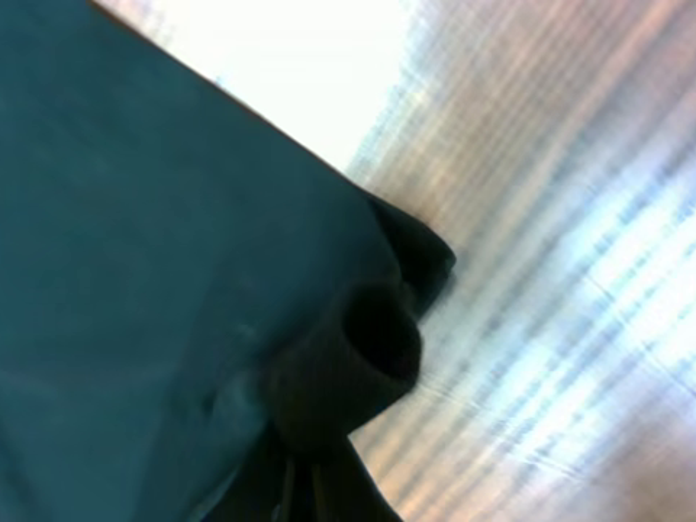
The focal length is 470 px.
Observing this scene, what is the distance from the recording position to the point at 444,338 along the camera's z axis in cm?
16.0

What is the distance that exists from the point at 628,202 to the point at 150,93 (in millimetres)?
145

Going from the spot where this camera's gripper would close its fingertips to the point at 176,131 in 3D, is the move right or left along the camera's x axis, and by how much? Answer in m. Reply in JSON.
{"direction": "left", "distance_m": 0.046}

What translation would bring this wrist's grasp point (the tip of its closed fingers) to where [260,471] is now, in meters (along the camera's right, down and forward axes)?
(-0.003, -0.005, -0.030)

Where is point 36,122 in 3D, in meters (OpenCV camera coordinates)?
(-0.108, -0.048, 0.153)

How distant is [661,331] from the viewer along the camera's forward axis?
0.15 metres

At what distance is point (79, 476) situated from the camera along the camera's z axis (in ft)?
0.69

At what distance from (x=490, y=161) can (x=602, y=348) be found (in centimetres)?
6.9

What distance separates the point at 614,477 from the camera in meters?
0.17

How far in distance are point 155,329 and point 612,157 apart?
16.2cm

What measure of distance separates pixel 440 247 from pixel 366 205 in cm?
2.6

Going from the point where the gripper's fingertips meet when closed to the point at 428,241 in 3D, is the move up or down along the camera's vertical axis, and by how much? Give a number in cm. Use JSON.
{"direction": "up", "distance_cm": 4.1}

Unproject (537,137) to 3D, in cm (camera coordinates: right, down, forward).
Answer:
(5.2, -3.4, 13.4)

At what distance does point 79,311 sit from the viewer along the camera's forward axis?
0.587 feet

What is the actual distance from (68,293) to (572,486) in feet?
0.66

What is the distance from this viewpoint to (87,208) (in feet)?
0.53

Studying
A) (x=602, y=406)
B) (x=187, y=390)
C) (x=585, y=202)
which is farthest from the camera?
(x=187, y=390)

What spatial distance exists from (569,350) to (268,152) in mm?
113

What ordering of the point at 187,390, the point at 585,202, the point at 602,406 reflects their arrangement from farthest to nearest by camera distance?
the point at 187,390 > the point at 602,406 > the point at 585,202

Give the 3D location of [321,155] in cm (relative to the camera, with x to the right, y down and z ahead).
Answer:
(-0.9, -3.2, 14.4)

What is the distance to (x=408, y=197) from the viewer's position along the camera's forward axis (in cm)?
14.5

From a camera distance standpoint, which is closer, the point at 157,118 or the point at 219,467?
the point at 157,118

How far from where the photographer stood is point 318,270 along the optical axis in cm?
15.8

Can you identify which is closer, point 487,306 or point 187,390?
point 487,306

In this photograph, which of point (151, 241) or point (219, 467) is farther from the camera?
point (219, 467)

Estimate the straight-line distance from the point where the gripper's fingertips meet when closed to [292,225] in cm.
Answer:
7.6

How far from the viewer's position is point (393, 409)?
0.17 meters
